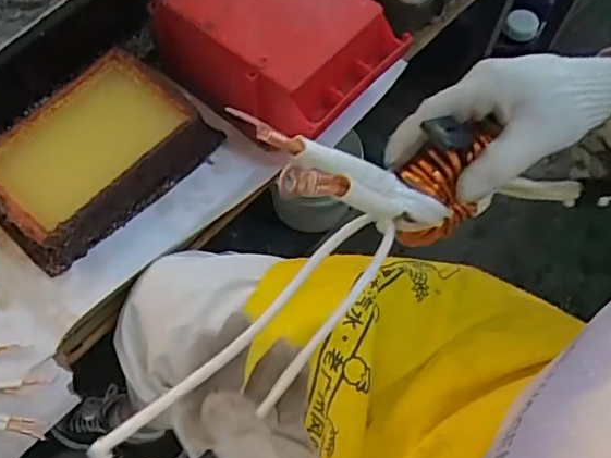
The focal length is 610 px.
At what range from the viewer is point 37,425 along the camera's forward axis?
535mm

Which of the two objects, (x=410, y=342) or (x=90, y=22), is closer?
(x=410, y=342)

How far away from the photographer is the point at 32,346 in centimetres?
54.7

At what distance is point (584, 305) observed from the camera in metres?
1.455

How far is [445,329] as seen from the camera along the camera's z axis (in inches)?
20.17

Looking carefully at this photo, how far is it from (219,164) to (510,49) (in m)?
0.934

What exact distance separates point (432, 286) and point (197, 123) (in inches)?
10.91

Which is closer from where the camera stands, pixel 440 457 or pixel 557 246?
pixel 440 457

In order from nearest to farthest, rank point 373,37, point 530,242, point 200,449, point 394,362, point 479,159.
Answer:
point 200,449 < point 479,159 < point 394,362 < point 373,37 < point 530,242

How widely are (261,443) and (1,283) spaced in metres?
0.386

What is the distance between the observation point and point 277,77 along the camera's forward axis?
561 millimetres

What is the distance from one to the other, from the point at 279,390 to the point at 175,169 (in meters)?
0.328

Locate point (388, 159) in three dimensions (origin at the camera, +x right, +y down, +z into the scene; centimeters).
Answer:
(5.7, -4.9, 43.7)

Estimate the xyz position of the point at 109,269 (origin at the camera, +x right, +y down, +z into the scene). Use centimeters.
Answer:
(-19.2, 3.9, 58.7)

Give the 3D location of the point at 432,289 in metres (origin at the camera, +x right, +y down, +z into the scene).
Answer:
(0.108, 0.052, 0.536)

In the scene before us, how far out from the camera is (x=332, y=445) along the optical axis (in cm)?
47.6

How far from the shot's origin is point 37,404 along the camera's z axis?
54.5 centimetres

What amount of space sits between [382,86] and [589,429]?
46.7 cm

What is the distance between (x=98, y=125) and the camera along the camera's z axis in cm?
61.3

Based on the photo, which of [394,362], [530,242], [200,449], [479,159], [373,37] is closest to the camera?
[200,449]

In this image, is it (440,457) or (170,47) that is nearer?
(440,457)

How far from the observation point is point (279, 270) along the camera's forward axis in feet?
1.769

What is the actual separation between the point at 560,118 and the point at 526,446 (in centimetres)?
22.1
